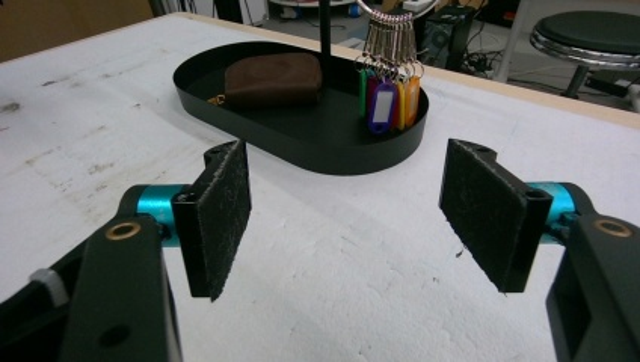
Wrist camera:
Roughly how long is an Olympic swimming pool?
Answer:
50 metres
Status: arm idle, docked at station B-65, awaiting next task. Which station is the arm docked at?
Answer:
Station B-65
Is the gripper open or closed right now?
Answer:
It's open.
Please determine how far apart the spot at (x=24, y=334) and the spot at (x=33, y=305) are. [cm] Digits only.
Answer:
0.9
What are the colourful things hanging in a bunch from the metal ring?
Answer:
Key tags
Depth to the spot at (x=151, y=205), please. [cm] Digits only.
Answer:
8.4
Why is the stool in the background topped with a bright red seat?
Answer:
The stool's seat is actually black, not red.
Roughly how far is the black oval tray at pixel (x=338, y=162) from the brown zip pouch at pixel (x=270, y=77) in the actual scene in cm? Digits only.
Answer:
14.8
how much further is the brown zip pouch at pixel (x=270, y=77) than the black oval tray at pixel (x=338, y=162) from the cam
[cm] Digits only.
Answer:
9.0
